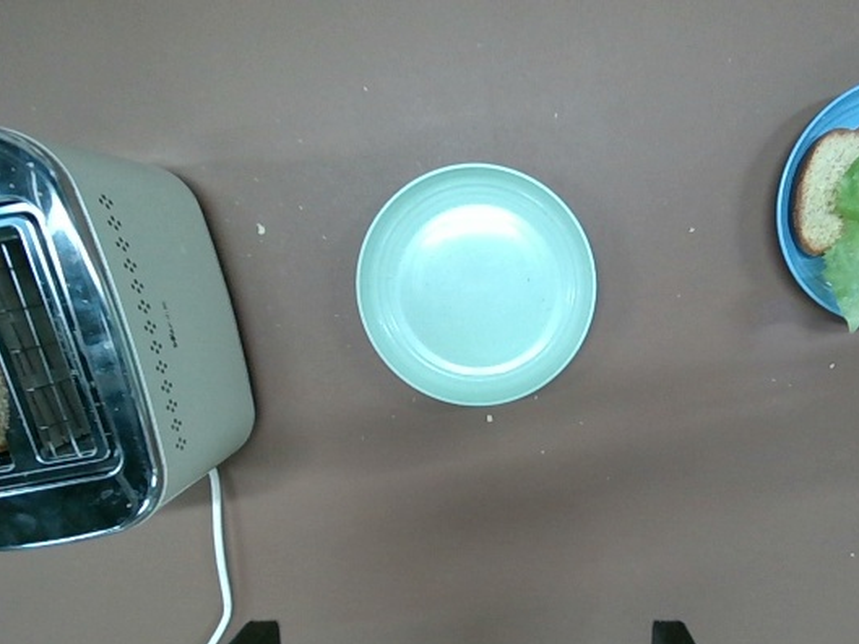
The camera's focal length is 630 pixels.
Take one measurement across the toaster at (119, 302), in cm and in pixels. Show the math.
Actual size ~ 24.7 cm
Edges: (119, 159), (119, 529)
Apparent size = 529 - 159 = 370 px
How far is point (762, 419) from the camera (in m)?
0.57
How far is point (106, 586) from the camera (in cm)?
60.0
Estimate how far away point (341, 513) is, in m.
0.59
